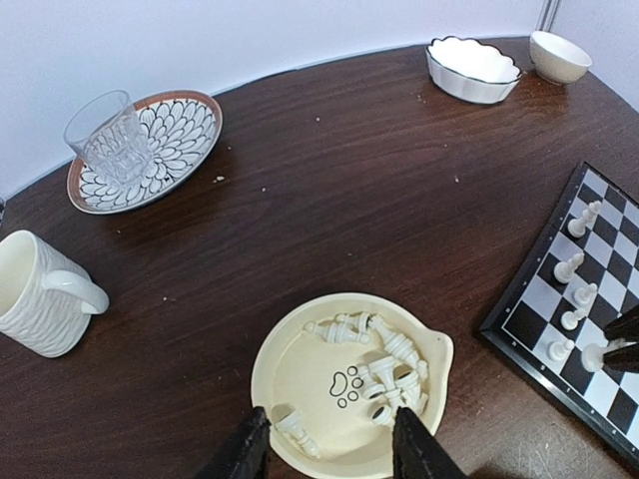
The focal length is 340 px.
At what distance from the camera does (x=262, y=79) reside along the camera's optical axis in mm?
448

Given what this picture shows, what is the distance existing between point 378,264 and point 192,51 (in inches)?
15.23

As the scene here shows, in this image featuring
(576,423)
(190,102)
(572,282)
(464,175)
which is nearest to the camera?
(576,423)

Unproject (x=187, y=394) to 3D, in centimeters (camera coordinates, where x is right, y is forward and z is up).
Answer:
(-11.2, 23.3, -11.5)

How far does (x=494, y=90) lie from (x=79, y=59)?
1.816 ft

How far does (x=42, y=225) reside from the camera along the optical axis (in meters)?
0.33

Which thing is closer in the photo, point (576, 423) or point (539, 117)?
point (576, 423)

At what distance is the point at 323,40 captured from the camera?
1.513ft

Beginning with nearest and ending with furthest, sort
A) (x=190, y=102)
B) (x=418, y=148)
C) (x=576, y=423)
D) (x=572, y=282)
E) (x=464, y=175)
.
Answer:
(x=576, y=423), (x=572, y=282), (x=464, y=175), (x=418, y=148), (x=190, y=102)

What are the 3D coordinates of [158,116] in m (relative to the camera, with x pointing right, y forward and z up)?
(-0.230, 0.390, 0.180)

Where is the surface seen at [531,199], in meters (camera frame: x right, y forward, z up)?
(0.220, 0.316, 0.054)

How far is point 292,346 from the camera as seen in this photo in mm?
239

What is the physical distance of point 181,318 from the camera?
266 mm

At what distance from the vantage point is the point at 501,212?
308 millimetres

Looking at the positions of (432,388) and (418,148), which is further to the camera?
(418,148)

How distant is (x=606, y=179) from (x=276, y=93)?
44.8cm

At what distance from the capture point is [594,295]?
239mm

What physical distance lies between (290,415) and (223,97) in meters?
0.42

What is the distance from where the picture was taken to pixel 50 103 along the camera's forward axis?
332 mm

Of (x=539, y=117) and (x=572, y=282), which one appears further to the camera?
(x=539, y=117)

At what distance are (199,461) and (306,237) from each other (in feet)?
0.69

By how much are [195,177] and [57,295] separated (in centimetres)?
19.5

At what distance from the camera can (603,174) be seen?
0.31m
